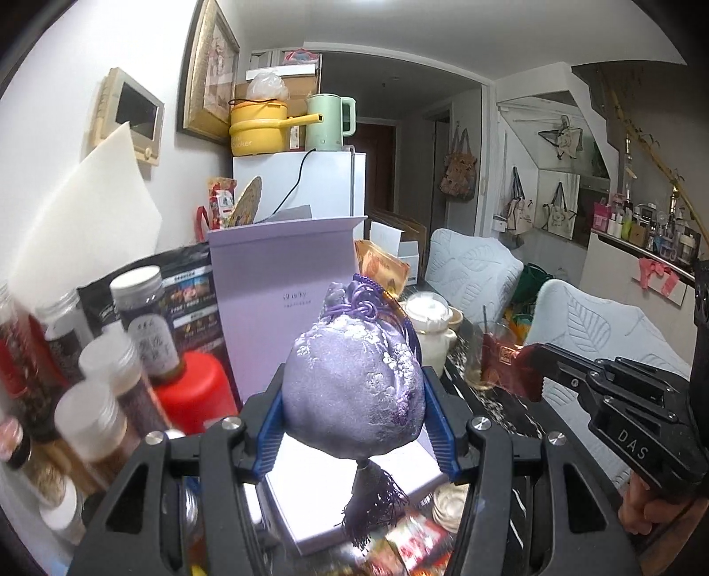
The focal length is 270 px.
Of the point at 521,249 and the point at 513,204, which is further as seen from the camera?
the point at 521,249

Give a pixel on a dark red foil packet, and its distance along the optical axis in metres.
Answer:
(510,366), 0.165 metres

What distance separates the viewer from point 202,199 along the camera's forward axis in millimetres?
766

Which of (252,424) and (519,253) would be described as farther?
(519,253)

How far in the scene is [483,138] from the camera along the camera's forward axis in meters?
1.581

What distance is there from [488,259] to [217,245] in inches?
27.77

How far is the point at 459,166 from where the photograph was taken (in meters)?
1.986

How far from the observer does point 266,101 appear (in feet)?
2.403

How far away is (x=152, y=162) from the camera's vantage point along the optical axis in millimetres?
399

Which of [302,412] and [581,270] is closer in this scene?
[302,412]

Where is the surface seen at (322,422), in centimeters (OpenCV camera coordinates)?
(-1.0, 4.1, 8.6)

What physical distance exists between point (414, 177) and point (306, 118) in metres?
2.849

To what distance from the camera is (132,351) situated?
0.545ft

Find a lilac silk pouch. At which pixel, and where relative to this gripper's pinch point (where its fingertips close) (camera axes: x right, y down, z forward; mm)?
(352, 390), offset (0, -4, -42)

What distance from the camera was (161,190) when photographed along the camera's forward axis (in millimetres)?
489

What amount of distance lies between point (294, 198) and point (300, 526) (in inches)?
38.71

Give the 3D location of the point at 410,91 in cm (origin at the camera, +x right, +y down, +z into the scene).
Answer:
(53.7, -194.0, 193.9)

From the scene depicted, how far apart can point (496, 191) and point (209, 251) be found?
204.3 centimetres

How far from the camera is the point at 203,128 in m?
0.598
